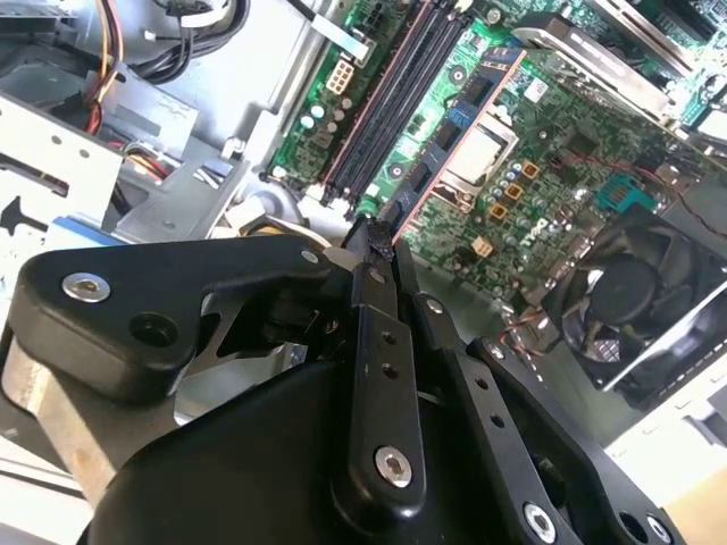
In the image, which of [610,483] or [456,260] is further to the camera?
[456,260]

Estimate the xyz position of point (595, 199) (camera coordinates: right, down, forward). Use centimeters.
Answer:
(17.9, -5.6, 34.3)

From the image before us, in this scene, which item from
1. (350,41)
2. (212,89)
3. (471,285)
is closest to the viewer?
(350,41)

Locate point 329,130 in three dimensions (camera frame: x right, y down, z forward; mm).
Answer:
(-22, -95, 300)

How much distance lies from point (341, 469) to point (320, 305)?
0.054 m

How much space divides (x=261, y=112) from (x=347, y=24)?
0.265ft

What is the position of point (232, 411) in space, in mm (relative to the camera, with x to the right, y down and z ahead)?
(-20, 21, 68)

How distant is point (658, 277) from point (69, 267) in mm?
280

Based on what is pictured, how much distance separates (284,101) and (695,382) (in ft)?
0.974

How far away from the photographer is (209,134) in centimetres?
32.6

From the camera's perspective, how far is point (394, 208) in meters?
0.168

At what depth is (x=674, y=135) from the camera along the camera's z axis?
24.9 centimetres

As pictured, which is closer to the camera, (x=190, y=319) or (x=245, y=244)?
(x=190, y=319)

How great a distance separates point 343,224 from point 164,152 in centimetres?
14.1

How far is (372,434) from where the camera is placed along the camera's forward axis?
66mm

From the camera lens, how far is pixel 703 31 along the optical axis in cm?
28.6

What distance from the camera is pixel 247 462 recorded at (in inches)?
2.40

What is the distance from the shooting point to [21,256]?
0.627 feet

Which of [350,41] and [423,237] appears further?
[423,237]

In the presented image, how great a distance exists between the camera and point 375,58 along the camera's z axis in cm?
28.6

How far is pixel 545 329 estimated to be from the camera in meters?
0.344

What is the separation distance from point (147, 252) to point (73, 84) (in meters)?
0.236

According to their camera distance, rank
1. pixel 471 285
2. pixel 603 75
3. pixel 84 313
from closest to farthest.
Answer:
1. pixel 84 313
2. pixel 603 75
3. pixel 471 285
